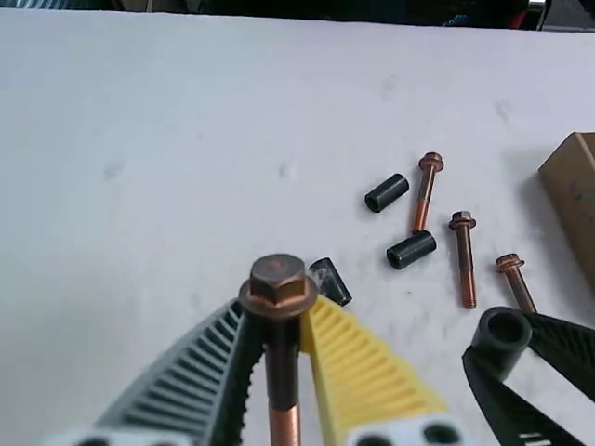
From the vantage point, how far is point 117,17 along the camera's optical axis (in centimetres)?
45.4

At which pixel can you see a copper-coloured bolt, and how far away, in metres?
(279, 373), 0.122 metres

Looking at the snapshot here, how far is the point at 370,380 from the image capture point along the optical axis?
87 millimetres

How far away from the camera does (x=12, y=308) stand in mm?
290

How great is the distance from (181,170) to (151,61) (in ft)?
0.466

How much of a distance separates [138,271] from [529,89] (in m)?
0.404

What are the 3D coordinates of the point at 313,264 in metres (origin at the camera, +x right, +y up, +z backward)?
(0.011, -0.029, -0.302)

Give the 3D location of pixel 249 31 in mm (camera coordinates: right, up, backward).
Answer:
(-52, 207, -450)

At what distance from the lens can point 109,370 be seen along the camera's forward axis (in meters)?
0.273

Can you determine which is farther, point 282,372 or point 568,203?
point 568,203

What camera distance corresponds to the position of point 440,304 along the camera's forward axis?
0.305 m

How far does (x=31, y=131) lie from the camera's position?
37.0 centimetres

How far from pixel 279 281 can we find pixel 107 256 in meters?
0.248

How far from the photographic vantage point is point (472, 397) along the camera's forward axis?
0.274 meters

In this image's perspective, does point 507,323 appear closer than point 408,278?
Yes

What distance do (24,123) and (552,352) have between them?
426mm

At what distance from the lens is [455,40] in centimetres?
45.5
